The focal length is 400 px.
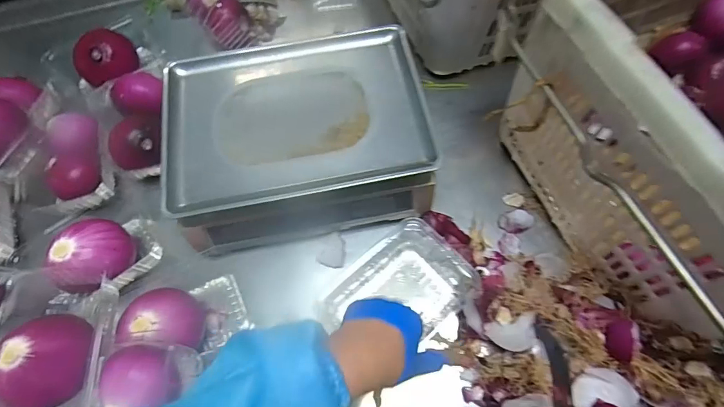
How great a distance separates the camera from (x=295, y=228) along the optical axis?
564mm

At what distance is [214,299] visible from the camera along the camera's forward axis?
54.1 cm

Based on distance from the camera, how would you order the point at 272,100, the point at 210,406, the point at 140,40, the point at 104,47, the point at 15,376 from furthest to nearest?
the point at 140,40 → the point at 104,47 → the point at 272,100 → the point at 15,376 → the point at 210,406

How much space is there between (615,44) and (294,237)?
42.2 centimetres

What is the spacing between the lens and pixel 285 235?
562 mm

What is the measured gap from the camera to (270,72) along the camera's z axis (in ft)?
1.837

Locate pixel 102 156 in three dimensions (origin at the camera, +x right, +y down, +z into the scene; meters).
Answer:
(-0.395, -0.072, 0.614)

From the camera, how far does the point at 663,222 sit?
1.210 ft

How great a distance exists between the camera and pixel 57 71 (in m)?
0.677

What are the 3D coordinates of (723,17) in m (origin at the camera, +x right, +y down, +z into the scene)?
(0.478, -0.246, 0.533)

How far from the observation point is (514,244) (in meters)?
0.555

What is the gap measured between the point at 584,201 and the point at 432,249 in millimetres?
196

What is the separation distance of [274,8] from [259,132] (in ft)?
1.152

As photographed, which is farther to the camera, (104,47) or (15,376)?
(104,47)

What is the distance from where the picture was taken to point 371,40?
56.8cm

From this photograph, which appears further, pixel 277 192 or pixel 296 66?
pixel 296 66

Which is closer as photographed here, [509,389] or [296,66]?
[509,389]

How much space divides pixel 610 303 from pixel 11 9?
3.445 feet

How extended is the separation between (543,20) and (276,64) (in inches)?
13.57

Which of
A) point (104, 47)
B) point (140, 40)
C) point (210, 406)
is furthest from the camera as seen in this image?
point (140, 40)

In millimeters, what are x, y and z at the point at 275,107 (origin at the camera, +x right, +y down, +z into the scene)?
(-116, -129, 542)

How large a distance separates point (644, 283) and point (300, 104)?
45.5cm

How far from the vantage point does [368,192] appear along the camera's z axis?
56.8cm
